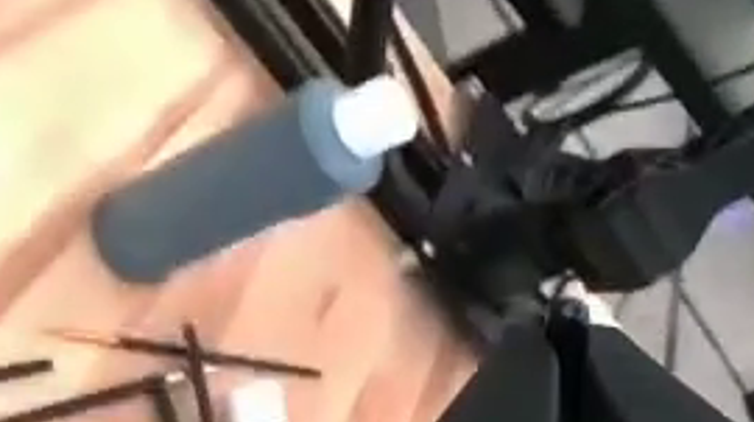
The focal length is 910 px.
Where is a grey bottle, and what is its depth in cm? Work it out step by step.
Location: (241, 180)
Opposite edges: (233, 125), (275, 223)
Apparent size = √((275 - 233)² + (223 - 125)²) = 107 px
Actual size ≈ 4.3 cm
Distance = focal length · actual size / apparent size = 910 · 4.3 / 107 = 36.6 cm
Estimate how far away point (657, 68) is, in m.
0.902
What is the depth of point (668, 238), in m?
0.555
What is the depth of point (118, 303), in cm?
41.1
